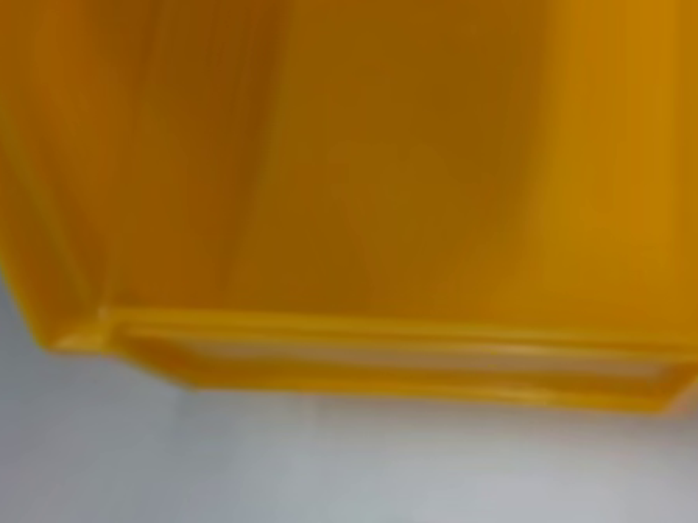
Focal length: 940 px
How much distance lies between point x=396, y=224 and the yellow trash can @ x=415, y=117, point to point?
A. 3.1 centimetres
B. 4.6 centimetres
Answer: A
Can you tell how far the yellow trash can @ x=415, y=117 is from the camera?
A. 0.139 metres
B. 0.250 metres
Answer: B
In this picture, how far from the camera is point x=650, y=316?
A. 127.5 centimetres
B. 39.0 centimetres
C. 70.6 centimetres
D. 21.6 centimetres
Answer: D
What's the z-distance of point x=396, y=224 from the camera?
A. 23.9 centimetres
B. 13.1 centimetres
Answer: A
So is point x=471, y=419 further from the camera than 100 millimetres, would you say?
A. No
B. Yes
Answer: B
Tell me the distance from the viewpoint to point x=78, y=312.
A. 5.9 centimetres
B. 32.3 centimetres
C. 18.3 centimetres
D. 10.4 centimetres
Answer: C
